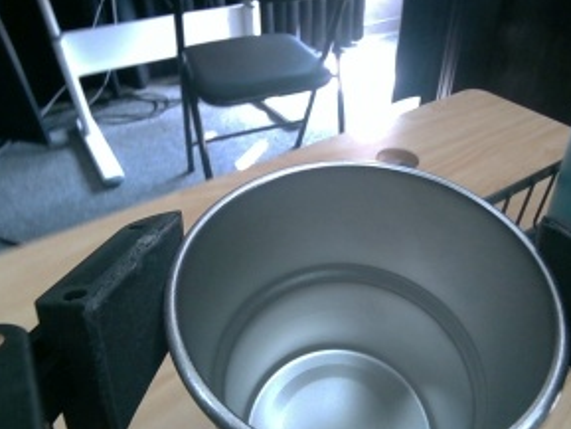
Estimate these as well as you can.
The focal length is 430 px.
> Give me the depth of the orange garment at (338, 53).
I can't spot any orange garment.
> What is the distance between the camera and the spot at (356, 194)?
Approximately 10.2cm.
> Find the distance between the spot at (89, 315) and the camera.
Approximately 6.5cm.
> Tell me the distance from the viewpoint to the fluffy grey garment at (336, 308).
No fluffy grey garment in view, so I can't say.
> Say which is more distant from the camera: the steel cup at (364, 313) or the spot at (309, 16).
The spot at (309, 16).
